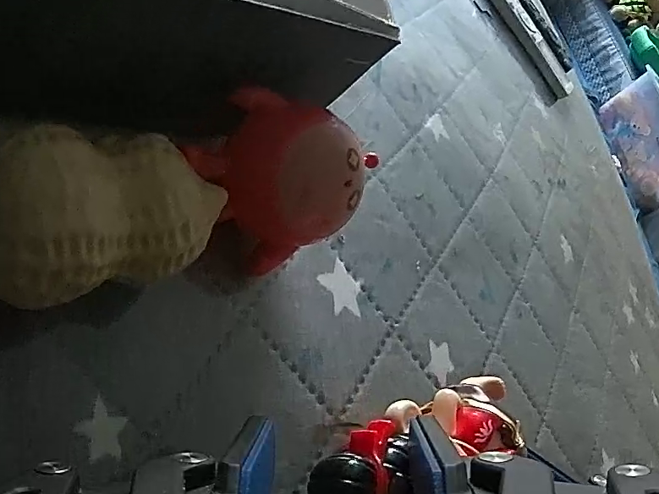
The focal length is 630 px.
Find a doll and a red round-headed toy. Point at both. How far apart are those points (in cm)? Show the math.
Doll: at (380, 481), depth ≈ 15.2 cm
Red round-headed toy: at (294, 184), depth ≈ 19.2 cm
Offset across the image ≈ 8.3 cm
Depth offset = 19.2 − 15.2 = 4.0 cm
Straight-line distance = √(offset across the image² + depth offset²) = √(8.3² + 4.0²) = 9.2 cm
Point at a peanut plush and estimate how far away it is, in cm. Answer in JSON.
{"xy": [83, 210], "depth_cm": 13.7}
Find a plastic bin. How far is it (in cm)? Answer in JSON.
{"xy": [650, 125], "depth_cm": 176.4}
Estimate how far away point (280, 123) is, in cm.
19.1
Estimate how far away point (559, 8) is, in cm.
215.0
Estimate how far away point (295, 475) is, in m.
0.197
